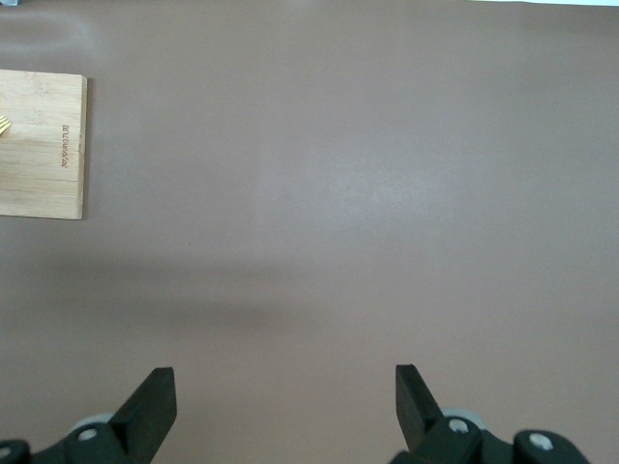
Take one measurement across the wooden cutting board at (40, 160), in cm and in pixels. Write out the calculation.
True span ≈ 23.5 cm
Edges: (38, 215), (44, 72)
Span in the image = √((44 - 38)² + (215 - 72)²) = 143 px
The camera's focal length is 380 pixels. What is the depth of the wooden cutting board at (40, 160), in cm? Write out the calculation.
Depth = focal length × true span / span in the image = 380 × 23.5 / 143 = 62.4 cm
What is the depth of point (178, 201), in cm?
63.2
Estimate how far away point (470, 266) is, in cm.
63.3
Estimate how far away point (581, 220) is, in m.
0.627
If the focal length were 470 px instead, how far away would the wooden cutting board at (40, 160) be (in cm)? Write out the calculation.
Depth = focal length × true span / span in the image = 470 × 23.5 / 143 = 77.2 cm
